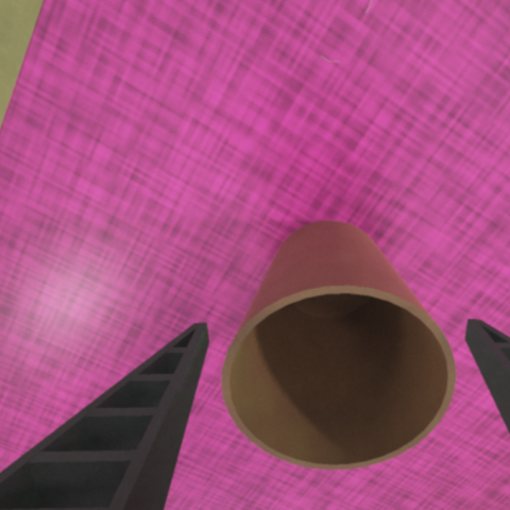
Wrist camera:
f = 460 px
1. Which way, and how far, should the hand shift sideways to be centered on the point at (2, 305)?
Just about 18.2 cm to the left.
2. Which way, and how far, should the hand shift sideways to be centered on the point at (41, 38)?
Just about 12.6 cm to the left.
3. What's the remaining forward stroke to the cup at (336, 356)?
Still 7.2 cm.
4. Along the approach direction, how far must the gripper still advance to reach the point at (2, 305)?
10.6 cm more.
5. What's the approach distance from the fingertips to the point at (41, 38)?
The point at (41, 38) is 10.1 cm ahead.
